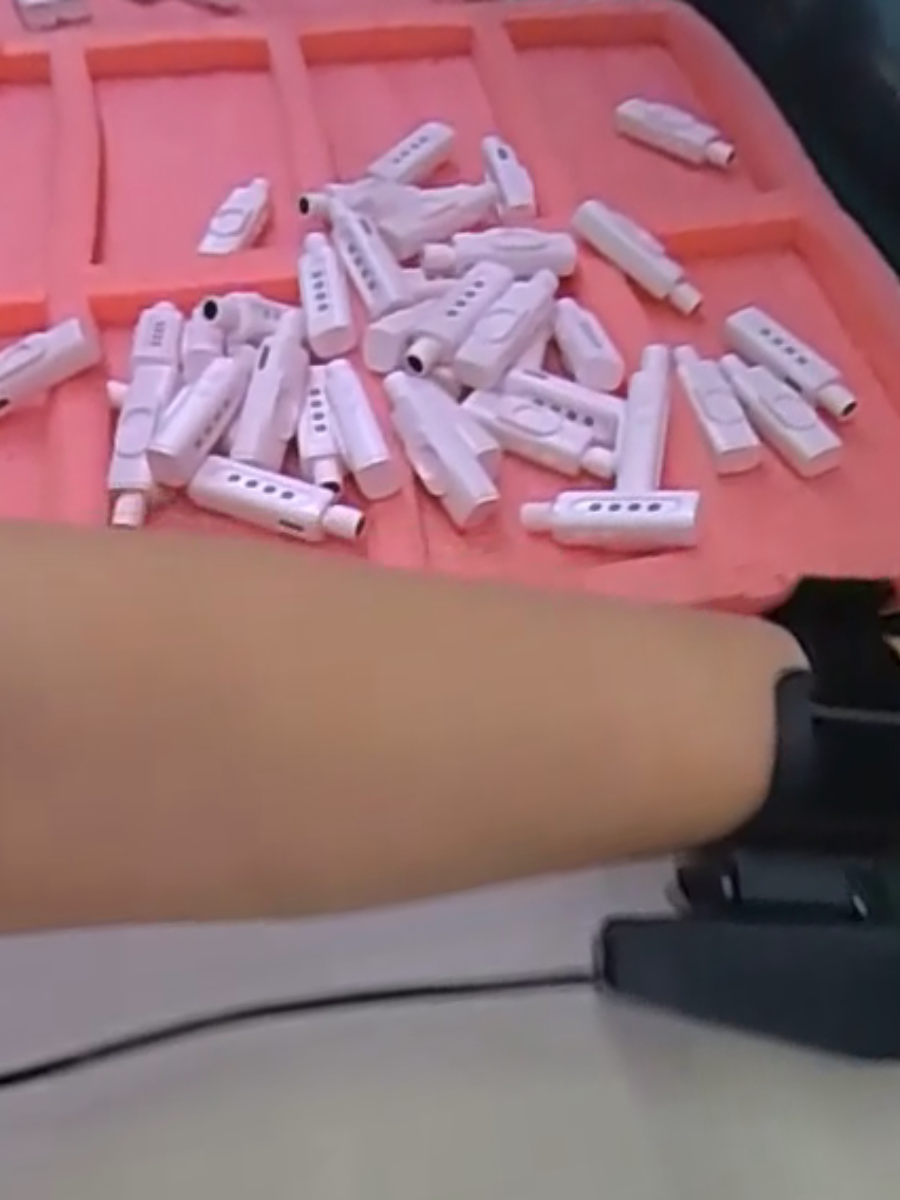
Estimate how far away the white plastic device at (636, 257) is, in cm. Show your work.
Edges: (578, 205), (699, 304)
True span ~ 5.8 cm
Span in pixels = sqrt((699 - 578)**2 + (304 - 205)**2) = 156 px
Focal length ~ 1250 px
Distance = focal length * true span / span in pixels = 1250 * 5.8 / 156 = 46.5 cm
